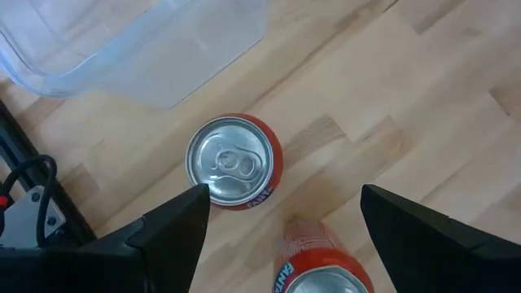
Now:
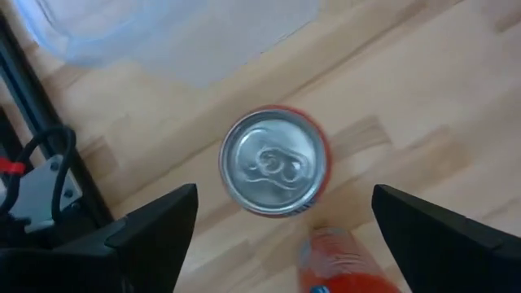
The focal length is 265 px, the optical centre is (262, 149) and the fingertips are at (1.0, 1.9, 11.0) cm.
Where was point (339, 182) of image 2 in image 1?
[305, 177]
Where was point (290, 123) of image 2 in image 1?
[240, 126]
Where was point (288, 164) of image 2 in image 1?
[243, 161]
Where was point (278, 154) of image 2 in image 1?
[234, 153]
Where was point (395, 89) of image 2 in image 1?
[342, 89]
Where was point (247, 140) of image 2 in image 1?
[207, 145]
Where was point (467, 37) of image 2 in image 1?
[396, 39]
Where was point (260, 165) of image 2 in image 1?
[219, 165]
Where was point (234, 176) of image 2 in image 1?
[199, 176]
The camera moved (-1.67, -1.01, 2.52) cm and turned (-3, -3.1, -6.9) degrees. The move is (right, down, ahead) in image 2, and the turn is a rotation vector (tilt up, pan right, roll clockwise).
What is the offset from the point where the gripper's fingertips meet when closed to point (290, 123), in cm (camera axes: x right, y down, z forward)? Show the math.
In image 1: (240, 126)
Lens distortion: small
With the camera's turn undone = (240, 126) rotated by (3, 3.1, 6.9) degrees = (258, 110)
Parallax in x = 258 - 290 = -32 px
Pixels from centre = 258 - 262 = -4 px
Depth = (focal length · move right - pixels from centre · move ahead) / parallax = (265 · (-1.67) - (-4) · 2.52) / (-32) = (-442.55 - (-10.08)) / (-32) = -432.47 / (-32) = 13.5 cm
Right of the camera = (x - centre x) · depth / focal length = (290 - 262) · 13.5 / 265 = 1.4 cm
Down from the camera = (y - centre y) · depth / focal length = (123 - 149) · 13.5 / 265 = -1.3 cm
Offset = (right, down, depth) - fingertips = (1.4, -1.3, 13.5) - (1.0, 1.9, 11.0) = (0.4, -3.2, 2.5) cm
Would the fingertips close on that exact spot? no
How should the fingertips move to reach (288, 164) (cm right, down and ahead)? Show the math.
In image 1: (243, 161)
Lens distortion: small
With the camera's turn undone = (243, 161) rotated by (3, 3.1, 6.9) degrees = (257, 146)
Parallax in x = 257 - 288 = -31 px
Pixels from centre = 257 - 262 = -5 px
Depth = (focal length · move right - pixels from centre · move ahead) / parallax = (265 · (-1.67) - (-5) · 2.52) / (-31) = (-442.55 - (-12.6)) / (-31) = -429.95 / (-31) = 13.9 cm
Right of the camera = (x - centre x) · depth / focal length = (288 - 262) · 13.9 / 265 = 1.4 cm
Down from the camera = (y - centre y) · depth / focal length = (164 - 149) · 13.9 / 265 = 0.8 cm
Offset = (right, down, depth) - fingertips = (1.4, 0.8, 13.9) - (1.0, 1.9, 11.0) = (0.4, -1.1, 2.9) cm
Would the fingertips close on that exact spot? no
